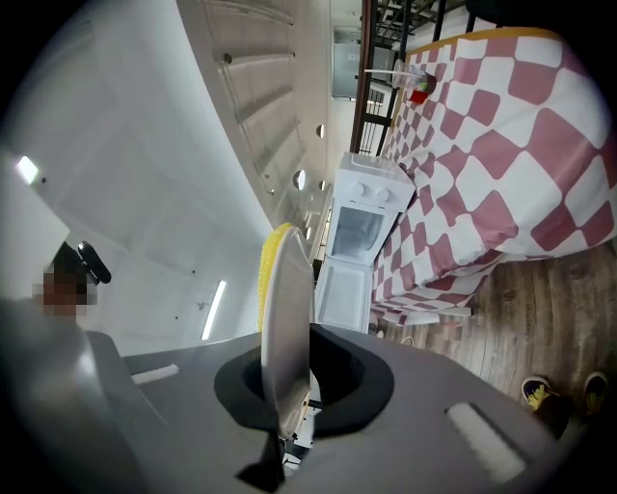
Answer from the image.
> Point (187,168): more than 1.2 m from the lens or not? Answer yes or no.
Yes
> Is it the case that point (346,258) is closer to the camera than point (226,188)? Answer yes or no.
Yes
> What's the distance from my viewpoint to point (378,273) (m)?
0.62
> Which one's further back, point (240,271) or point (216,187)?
point (240,271)
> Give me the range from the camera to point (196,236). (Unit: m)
2.52
